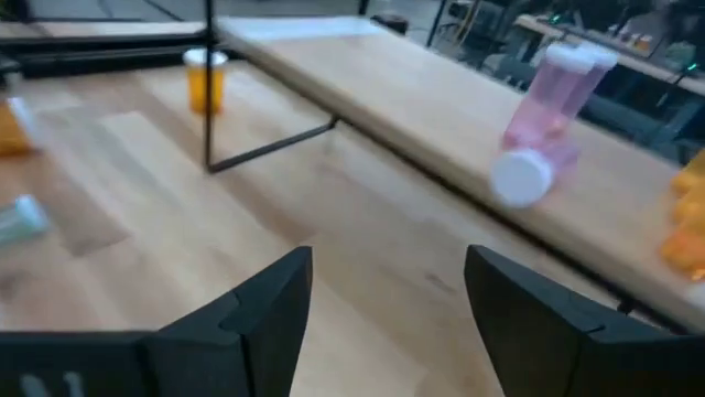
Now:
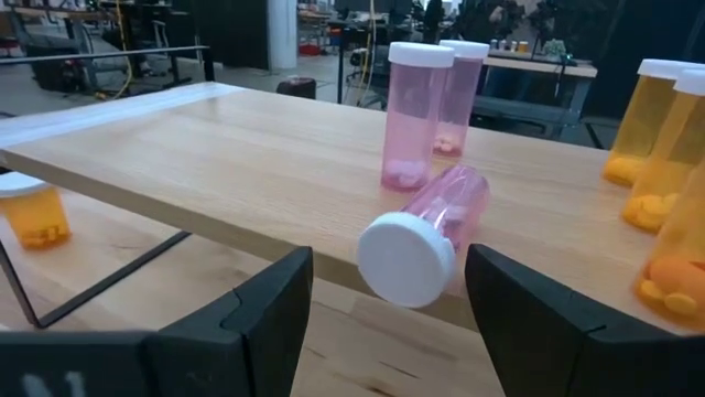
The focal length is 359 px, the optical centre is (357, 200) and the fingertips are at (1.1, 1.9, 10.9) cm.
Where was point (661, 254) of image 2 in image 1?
[682, 235]
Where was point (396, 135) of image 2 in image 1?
[524, 111]
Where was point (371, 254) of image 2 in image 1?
[505, 168]
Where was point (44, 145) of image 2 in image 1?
[273, 45]
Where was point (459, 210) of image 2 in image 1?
[558, 166]
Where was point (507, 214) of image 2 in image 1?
[583, 183]
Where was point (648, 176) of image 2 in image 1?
[695, 188]
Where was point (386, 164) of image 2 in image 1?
[511, 127]
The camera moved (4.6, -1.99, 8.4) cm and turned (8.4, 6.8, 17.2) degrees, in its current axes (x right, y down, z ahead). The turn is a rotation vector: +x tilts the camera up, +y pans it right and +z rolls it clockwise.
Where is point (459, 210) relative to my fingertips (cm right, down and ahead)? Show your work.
Match in image 1: (558, 166)
Lens distortion: small
Without the rotation = (558, 166) rotated by (-8.4, -6.8, -17.2) degrees = (494, 171)
Disparity in y = 171 − 210 = -39 px
Pixels from centre = 171 − 200 = -29 px
Depth = (focal length × move down − pixels from centre × move ahead) ÷ disparity = (359 × (-1.99) − (-29) × 8.4) ÷ (-39) = (-714.41 − (-243.6)) ÷ (-39) = -470.81 ÷ (-39) = 12.1 cm
Right of the camera = (x − centre x) × depth ÷ focal length = (459 − 357) × 12.1 ÷ 359 = 3.4 cm
Down from the camera = (y − centre y) × depth ÷ focal length = (210 − 200) × 12.1 ÷ 359 = 0.3 cm
Offset = (right, down, depth) − fingertips = (3.4, 0.3, 12.1) − (1.1, 1.9, 10.9) = (2.3, -1.6, 1.2) cm
Between the fingers? no
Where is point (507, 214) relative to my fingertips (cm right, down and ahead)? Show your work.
Match in image 1: (583, 183)
Lens distortion: small
Without the rotation = (583, 183) rotated by (-8.4, -6.8, -17.2) degrees = (520, 179)
Disparity in y = 179 − 214 = -35 px
Pixels from centre = 179 − 200 = -21 px
Depth = (focal length × move down − pixels from centre × move ahead) ÷ disparity = (359 × (-1.99) − (-21) × 8.4) ÷ (-35) = (-714.41 − (-176.4)) ÷ (-35) = -538.01 ÷ (-35) = 15.4 cm
Right of the camera = (x − centre x) × depth ÷ focal length = (507 − 357) × 15.4 ÷ 359 = 6.4 cm
Down from the camera = (y − centre y) × depth ÷ focal length = (214 − 200) × 15.4 ÷ 359 = 0.6 cm
Offset = (right, down, depth) − fingertips = (6.4, 0.6, 15.4) − (1.1, 1.9, 10.9) = (5.3, -1.3, 4.5) cm
Between the fingers? no
